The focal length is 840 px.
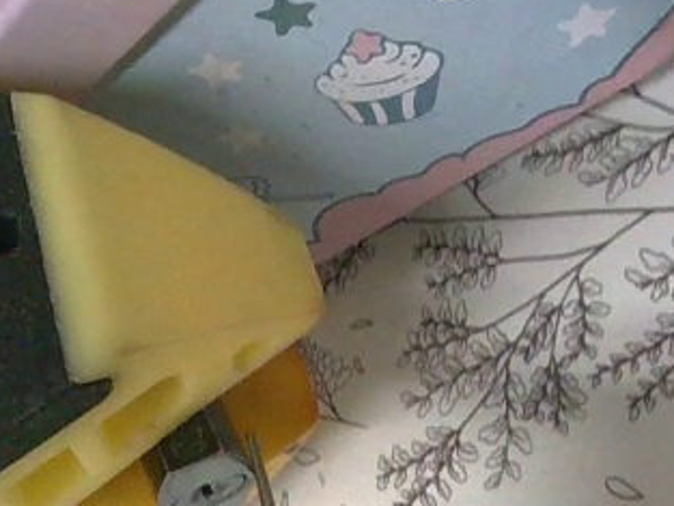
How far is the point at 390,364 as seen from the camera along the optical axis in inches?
6.02

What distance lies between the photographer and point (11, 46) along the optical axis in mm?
96

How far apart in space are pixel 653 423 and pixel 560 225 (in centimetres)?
3.6

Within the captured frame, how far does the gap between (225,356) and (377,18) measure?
4.7 centimetres

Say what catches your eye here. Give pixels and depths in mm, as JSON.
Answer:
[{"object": "padlock", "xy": [207, 492], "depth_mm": 117}, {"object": "tin", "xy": [461, 16], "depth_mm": 113}]

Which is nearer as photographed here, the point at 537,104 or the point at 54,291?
the point at 54,291

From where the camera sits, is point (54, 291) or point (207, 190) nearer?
point (54, 291)

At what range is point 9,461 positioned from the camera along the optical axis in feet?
0.245

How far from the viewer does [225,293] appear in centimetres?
9.6

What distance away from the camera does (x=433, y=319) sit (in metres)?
0.150

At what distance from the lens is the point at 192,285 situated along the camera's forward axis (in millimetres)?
91

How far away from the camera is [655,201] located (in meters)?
0.131

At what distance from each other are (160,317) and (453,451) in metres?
0.072

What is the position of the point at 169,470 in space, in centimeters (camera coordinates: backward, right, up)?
(-11.0, -2.3, -2.9)

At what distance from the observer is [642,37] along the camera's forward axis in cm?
12.3

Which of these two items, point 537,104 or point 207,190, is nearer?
point 207,190

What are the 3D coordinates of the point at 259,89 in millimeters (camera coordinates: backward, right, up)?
(-116, -11, 22)

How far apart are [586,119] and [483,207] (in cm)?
2.2
